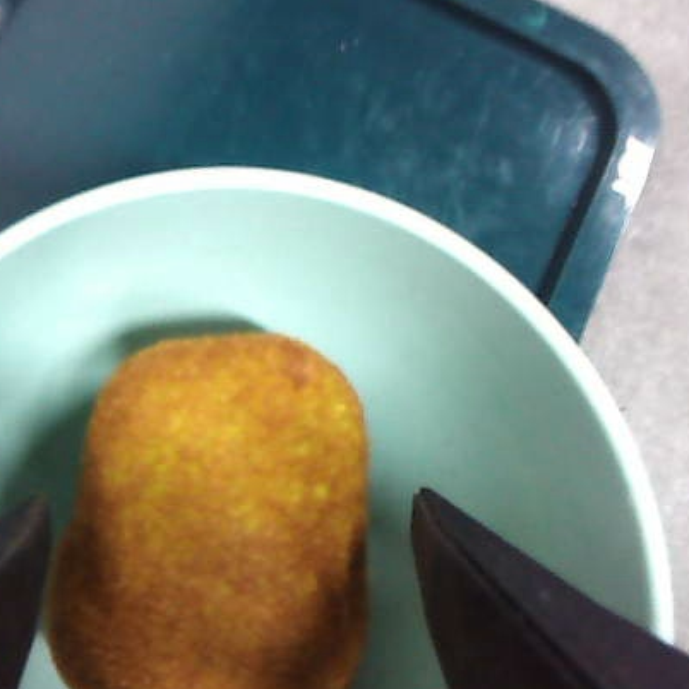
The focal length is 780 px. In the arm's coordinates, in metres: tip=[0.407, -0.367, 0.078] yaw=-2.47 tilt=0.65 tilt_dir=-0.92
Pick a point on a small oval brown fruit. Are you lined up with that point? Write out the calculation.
Small oval brown fruit: pixel (211, 533)
Where the gripper would land if lowered straight down: (240, 515)
Offset right in the picture ≈ -0.005 m
Offset up in the picture ≈ -0.003 m
Picture right, in the arm's axes = (cos(yaw), sin(yaw)) = (cos(-2.47), sin(-2.47)) = (-0.783, -0.622)
Picture up, in the arm's axes = (-sin(yaw), cos(yaw)) = (0.622, -0.783)
Move = offset right × picture right + offset up × picture up = -0.005 × (-0.783, -0.622) + (-0.003) × (0.622, -0.783) = (0.002, 0.005) m
Goal = tip + move = (0.407, -0.367) + (0.002, 0.005) = (0.409, -0.362) m
Length of the move = √(0.002² + 0.005²) = 0.005 m
Lined up (within 0.02 m)? 0.005 < 0.02, so yes
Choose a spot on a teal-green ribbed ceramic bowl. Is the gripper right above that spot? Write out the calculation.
Teal-green ribbed ceramic bowl: pixel (494, 364)
Where the gripper would land if lowered straight down: (240, 515)
Offset right in the picture ≈ 0.041 m
Offset up in the picture ≈ 0.023 m
Picture right, in the arm's axes = (cos(yaw), sin(yaw)) = (cos(-2.47), sin(-2.47)) = (-0.783, -0.622)
Picture up, in the arm's axes = (-sin(yaw), cos(yaw)) = (0.622, -0.783)
Move = offset right × picture right + offset up × picture up = 0.041 × (-0.783, -0.622) + 0.023 × (0.622, -0.783) = (-0.018, -0.044) m
Goal = tip + move = (0.407, -0.367) + (-0.018, -0.044) = (0.389, -0.411) m
Length of the move = √((-0.018)² + (-0.044)²) = 0.048 m
Lined up (within 0.02 m)? 0.048 ≥ 0.02, so no
